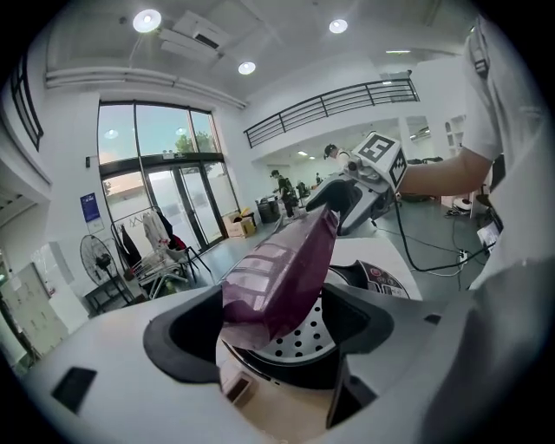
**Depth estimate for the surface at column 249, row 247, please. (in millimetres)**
3030 mm

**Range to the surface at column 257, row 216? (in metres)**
4.755 m

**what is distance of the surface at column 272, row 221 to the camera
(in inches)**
176.8 in

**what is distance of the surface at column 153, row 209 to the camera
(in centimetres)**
224.6 cm

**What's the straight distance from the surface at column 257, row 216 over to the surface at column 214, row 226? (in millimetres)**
1588 mm

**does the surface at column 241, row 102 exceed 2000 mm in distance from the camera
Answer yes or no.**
yes

